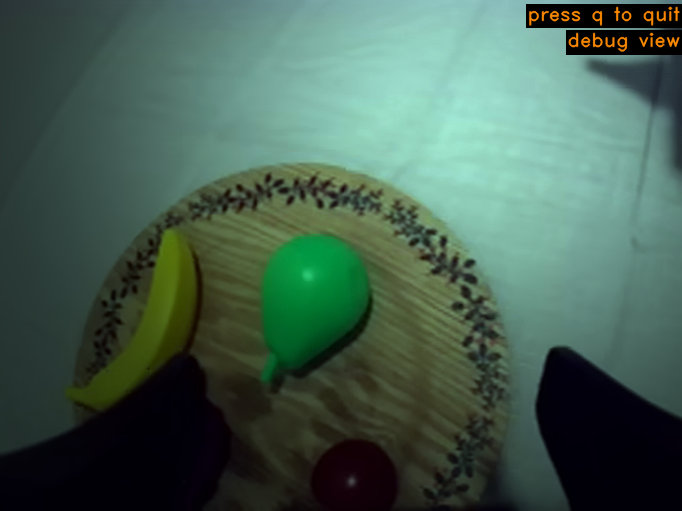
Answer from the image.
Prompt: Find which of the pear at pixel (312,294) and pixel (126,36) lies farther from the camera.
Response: Pixel (126,36)

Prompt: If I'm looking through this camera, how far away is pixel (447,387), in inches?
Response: ~12.6 in

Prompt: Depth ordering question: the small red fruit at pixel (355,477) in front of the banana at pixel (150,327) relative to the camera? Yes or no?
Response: Yes

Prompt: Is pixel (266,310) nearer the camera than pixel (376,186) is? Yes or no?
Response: Yes

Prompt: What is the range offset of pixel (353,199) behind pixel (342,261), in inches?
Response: ~2.5 in

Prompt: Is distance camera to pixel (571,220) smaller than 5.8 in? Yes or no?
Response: No

